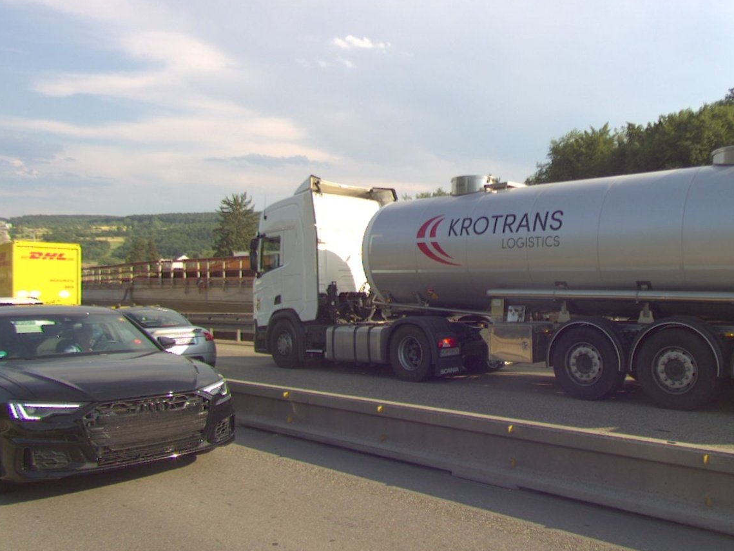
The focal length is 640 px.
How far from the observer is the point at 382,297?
14866mm

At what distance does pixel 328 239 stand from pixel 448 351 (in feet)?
13.9

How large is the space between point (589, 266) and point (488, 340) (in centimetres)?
206

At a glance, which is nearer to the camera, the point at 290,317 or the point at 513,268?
the point at 513,268

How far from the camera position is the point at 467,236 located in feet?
34.3

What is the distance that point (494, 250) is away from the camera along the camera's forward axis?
9.99 metres

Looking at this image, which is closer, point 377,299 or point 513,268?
point 513,268

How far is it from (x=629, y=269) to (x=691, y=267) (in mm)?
832

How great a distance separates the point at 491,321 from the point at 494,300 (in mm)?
1805

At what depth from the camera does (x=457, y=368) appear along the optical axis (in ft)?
36.1

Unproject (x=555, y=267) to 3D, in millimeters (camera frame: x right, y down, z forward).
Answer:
(2783, -116, 9250)

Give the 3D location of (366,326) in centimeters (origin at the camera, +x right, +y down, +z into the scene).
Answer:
(0, 97, 1277)

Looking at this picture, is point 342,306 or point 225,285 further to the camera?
point 225,285

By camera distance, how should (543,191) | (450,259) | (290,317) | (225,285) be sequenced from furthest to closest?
(225,285), (290,317), (450,259), (543,191)

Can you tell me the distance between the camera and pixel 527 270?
9619mm

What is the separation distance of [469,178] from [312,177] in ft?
12.3

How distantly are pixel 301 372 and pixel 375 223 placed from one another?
377 cm

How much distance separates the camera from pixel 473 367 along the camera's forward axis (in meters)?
12.3

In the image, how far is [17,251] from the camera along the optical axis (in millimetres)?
29261

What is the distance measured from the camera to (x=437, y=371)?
10808 mm

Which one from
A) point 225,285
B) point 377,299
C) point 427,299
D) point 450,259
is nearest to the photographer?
point 450,259

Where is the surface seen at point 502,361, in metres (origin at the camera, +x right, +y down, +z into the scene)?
(2.57, 1.59, 11.95)

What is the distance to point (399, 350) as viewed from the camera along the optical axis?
11344 mm
